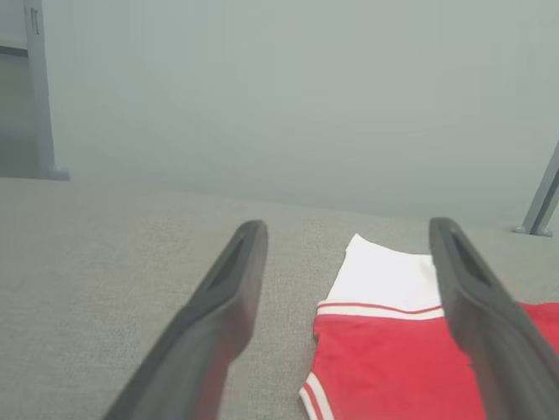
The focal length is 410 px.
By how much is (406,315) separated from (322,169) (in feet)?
1.68

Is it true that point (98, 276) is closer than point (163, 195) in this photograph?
Yes

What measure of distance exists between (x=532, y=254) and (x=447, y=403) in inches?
11.56

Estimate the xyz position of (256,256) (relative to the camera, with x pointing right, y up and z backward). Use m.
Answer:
(-0.005, -0.010, -0.095)

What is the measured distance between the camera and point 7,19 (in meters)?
2.50

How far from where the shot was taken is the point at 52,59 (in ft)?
2.42

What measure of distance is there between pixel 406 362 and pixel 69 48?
72.3 cm

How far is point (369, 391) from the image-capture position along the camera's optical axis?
0.25 m

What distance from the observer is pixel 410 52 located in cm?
69.0

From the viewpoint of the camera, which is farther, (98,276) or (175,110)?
(175,110)

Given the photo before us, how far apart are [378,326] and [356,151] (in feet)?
1.72

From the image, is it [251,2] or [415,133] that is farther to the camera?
[415,133]

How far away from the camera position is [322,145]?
780mm

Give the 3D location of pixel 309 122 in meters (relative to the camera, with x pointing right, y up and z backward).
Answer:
(0.057, 0.162, -0.759)

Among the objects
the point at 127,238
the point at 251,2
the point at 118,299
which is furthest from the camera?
the point at 251,2

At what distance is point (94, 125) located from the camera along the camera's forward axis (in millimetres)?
787

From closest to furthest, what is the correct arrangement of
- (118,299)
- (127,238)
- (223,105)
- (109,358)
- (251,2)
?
(109,358), (118,299), (127,238), (251,2), (223,105)

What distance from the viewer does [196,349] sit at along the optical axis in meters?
0.07

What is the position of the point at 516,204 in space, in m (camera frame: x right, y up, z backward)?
(0.514, 0.011, -0.816)

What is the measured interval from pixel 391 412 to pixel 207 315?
8.23 inches

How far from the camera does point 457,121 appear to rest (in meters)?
0.74

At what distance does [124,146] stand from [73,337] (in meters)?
0.57

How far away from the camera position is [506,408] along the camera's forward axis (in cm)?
5.8
